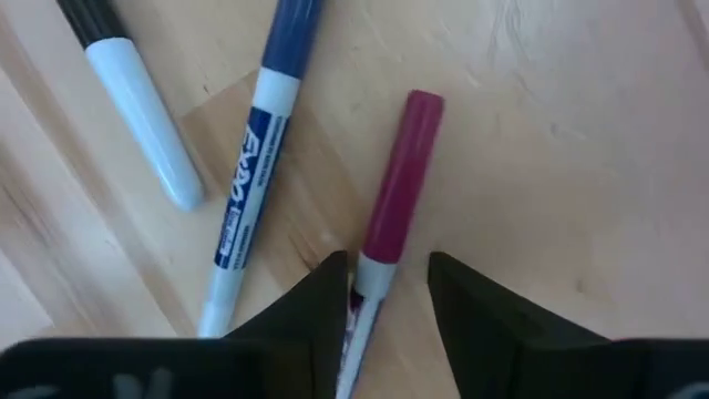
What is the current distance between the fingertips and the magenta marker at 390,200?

Something like 2.7 centimetres.

